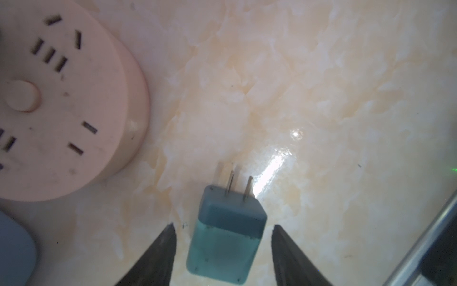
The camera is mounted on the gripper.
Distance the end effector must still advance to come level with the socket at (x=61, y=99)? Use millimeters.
21mm

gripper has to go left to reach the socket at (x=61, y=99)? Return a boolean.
true

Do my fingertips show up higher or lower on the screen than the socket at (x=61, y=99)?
lower

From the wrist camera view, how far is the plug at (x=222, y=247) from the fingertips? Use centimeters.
0.8cm

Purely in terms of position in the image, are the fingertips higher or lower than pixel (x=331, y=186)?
lower

